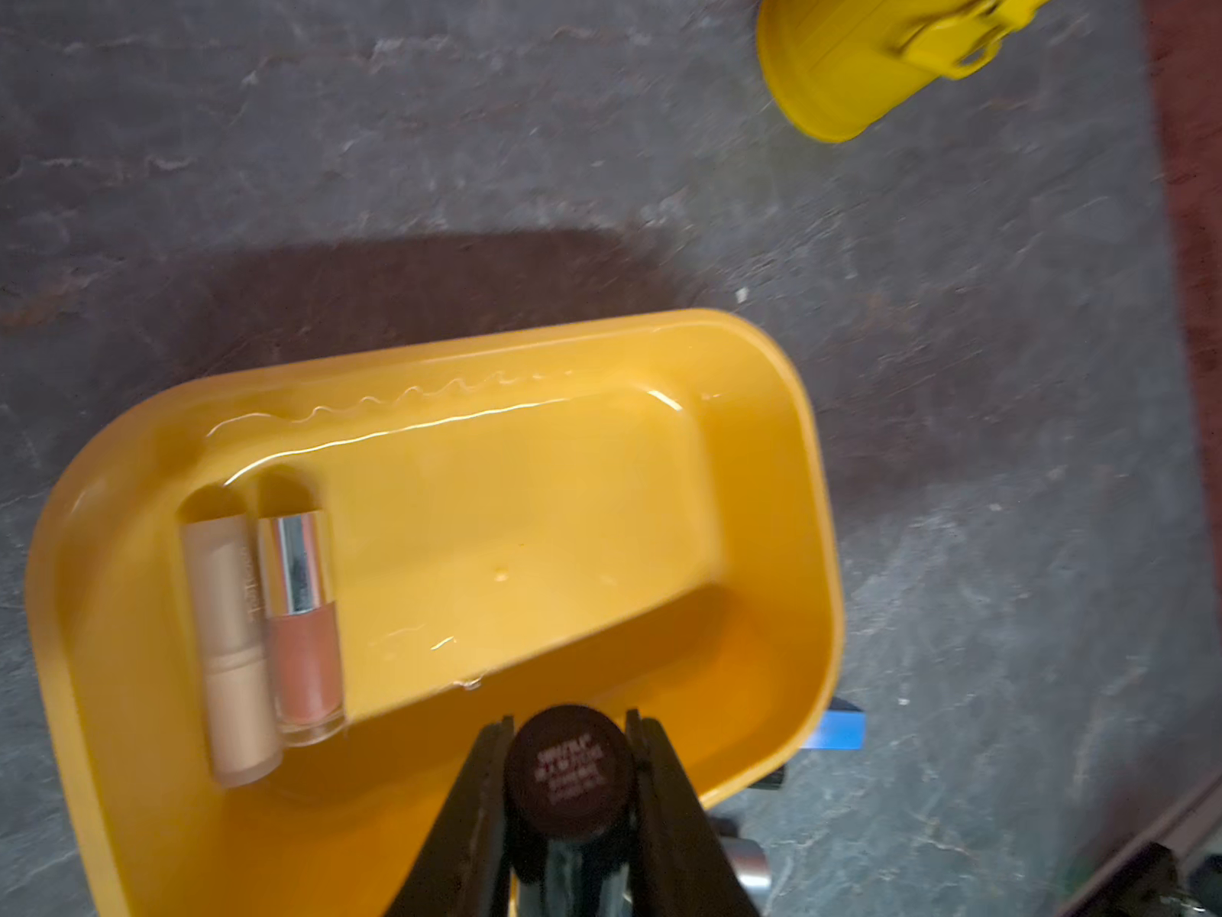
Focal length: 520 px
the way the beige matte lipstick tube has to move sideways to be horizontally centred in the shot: right.
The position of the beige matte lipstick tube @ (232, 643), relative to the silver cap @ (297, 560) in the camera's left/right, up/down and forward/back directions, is 1.9 centimetres left, 2.5 centimetres down and 0.5 centimetres back.
